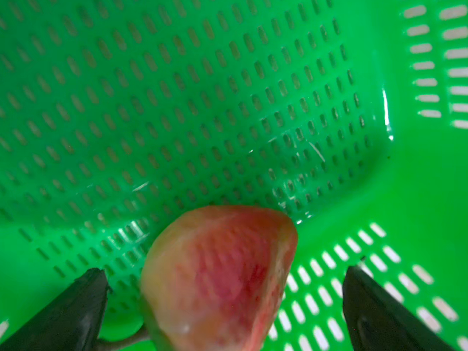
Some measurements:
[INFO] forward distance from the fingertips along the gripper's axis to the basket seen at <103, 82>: 4.5 centimeters
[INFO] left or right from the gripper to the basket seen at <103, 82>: left
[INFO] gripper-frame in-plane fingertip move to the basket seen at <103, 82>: left 5.0 centimeters, then up 6.1 centimeters
